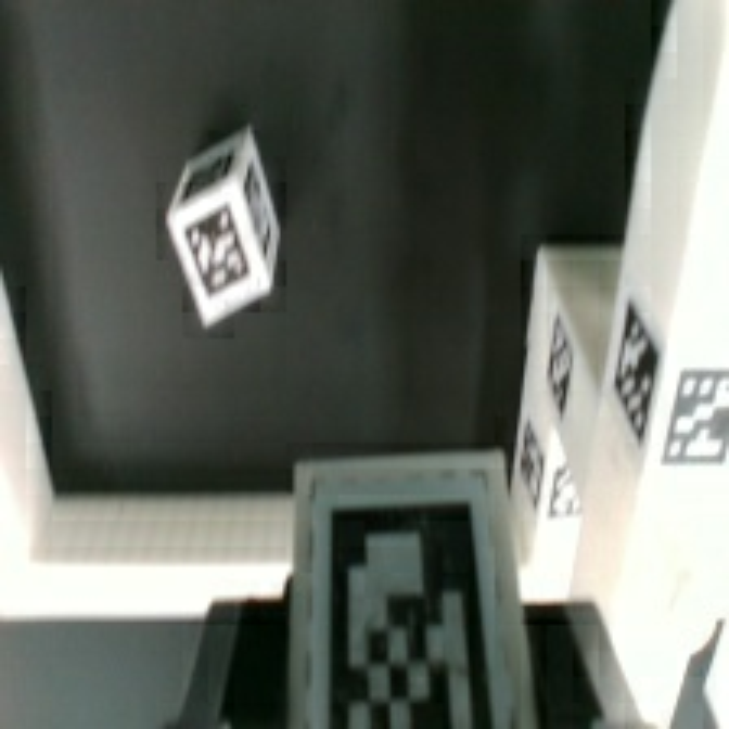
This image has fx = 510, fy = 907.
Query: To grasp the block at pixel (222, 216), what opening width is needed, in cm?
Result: Roughly 4.4 cm.
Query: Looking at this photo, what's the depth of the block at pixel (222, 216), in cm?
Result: I'd say 20.2 cm.
